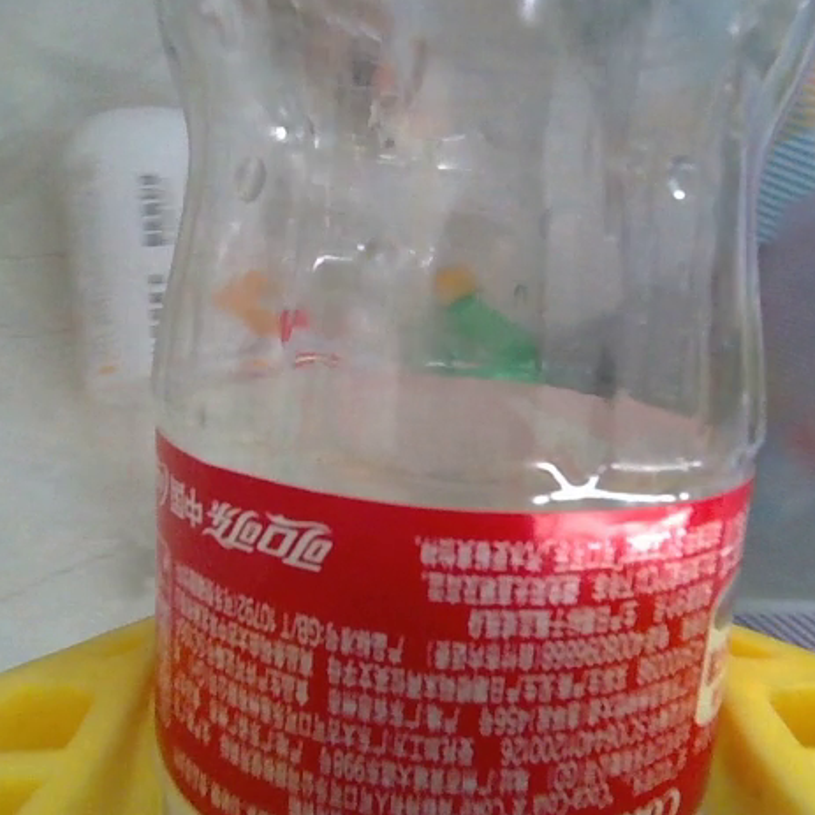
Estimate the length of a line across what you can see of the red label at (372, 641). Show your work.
True size: about 5.2 cm
Endpoints: (159, 624), (724, 669)
Size in the image = sqrt((724 - 159)^2 + (669 - 624)^2) = 567 px
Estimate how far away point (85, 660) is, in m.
0.076
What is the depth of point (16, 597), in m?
0.238
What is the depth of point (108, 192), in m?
0.238
